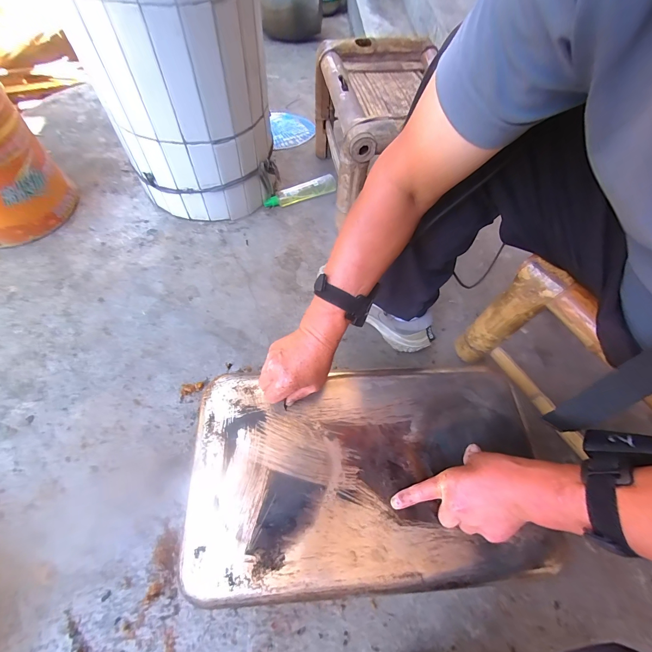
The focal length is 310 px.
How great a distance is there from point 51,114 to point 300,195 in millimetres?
945

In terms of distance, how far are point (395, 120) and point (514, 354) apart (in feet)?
1.834

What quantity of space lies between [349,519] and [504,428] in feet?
0.883

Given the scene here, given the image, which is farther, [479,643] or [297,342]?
[479,643]

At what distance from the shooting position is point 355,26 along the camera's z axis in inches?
67.12

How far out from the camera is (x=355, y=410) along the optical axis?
0.465m

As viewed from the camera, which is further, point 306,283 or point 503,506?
point 306,283

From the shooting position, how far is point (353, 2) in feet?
5.240

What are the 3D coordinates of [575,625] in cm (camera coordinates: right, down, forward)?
(41.1, 49.3, 50.3)

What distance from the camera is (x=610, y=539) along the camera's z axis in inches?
10.00

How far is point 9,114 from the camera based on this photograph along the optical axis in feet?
2.152

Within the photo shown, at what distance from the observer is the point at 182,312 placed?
0.710 meters

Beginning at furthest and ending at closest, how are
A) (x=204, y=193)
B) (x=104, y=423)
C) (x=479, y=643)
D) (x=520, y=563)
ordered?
(x=204, y=193), (x=104, y=423), (x=479, y=643), (x=520, y=563)

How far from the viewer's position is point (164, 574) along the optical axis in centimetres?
48.1

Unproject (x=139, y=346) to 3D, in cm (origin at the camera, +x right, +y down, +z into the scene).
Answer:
(-40.4, 4.4, 66.3)

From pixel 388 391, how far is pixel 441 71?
38.7 centimetres

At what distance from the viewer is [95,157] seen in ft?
3.130

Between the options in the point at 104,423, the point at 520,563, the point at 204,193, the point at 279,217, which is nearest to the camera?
the point at 520,563

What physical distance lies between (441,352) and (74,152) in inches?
48.62

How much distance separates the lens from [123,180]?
0.903 m

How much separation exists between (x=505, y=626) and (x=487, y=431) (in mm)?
340

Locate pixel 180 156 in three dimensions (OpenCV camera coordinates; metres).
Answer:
(-0.324, -0.378, 0.681)

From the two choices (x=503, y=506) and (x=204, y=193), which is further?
(x=204, y=193)
